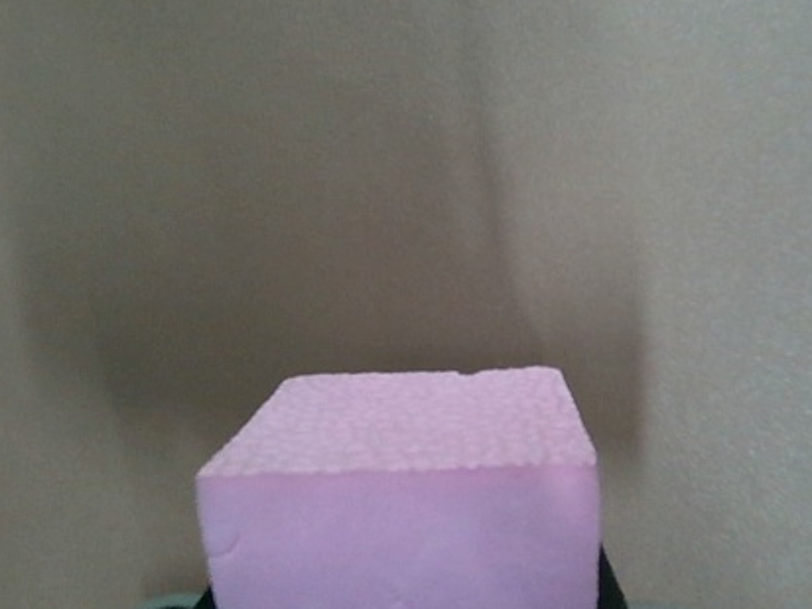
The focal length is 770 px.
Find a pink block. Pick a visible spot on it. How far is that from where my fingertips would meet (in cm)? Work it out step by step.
Where the fingertips would meet: at (427, 583), depth ≈ 16.4 cm
Pink block: at (401, 523), depth ≈ 11.0 cm
Ahead = object depth - fingertip depth = 11.0 - 16.4 = -5.4 cm
Right of the fingertips ≈ 0.0 cm
Down from the fingertips ≈ -2.9 cm
Total distance = √(ahead² + right² + down²) = √((-5.4)² + 0.0² + (-2.9)²) = 6.1 cm
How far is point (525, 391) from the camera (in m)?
0.150
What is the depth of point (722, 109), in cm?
16.4
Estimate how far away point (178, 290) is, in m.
0.184
